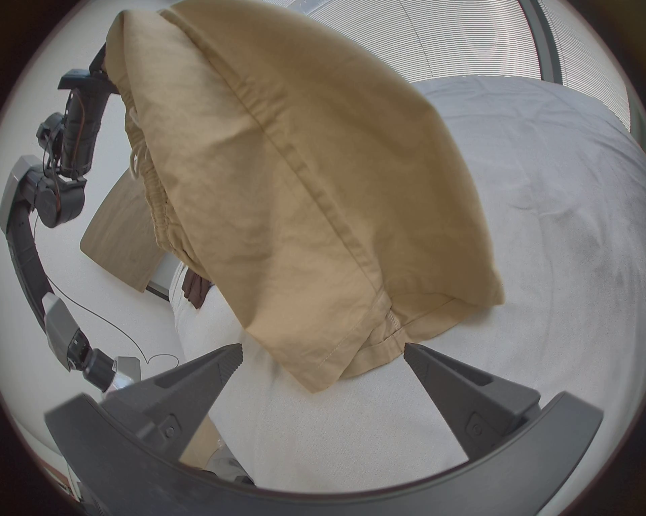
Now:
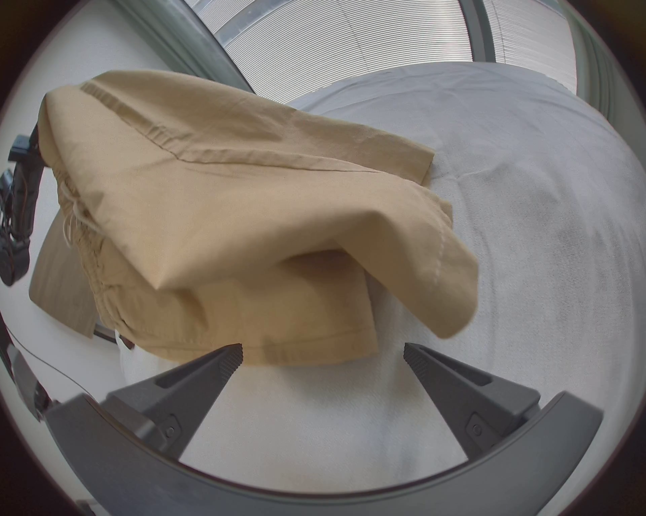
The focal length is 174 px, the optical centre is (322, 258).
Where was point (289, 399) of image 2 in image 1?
hidden
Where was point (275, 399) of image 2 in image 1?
[401, 360]
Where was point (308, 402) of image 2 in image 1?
hidden
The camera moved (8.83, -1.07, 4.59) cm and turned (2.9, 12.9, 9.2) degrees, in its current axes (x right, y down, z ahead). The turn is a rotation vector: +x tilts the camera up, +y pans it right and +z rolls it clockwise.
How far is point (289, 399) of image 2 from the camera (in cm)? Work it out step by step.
Match in image 1: hidden, so can't triangulate
Estimated depth: about 9.7 cm
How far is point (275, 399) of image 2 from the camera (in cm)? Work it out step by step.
Match in image 1: (401, 360)
Lens distortion: too large to triangulate
Estimated depth: about 10.1 cm
